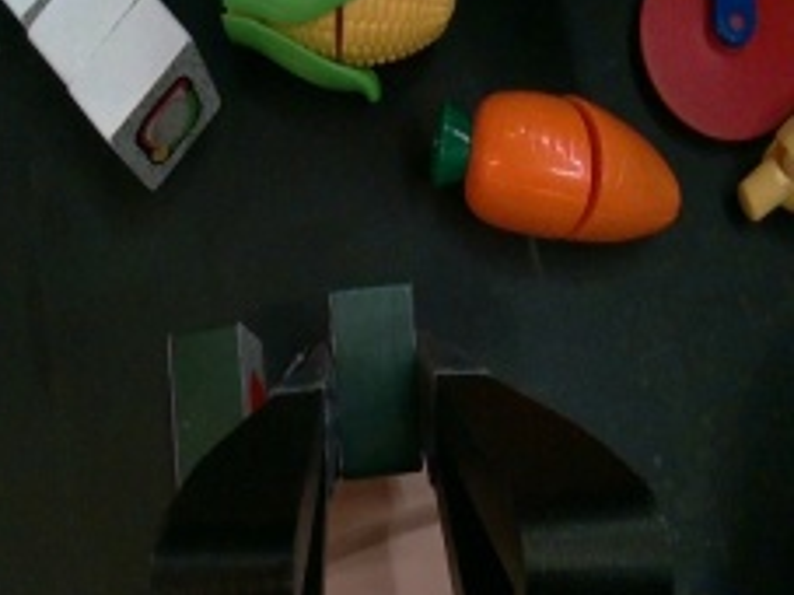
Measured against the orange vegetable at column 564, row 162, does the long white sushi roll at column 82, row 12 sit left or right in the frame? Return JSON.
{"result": "left"}
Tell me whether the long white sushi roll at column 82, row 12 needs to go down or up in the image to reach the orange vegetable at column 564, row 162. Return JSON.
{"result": "down"}
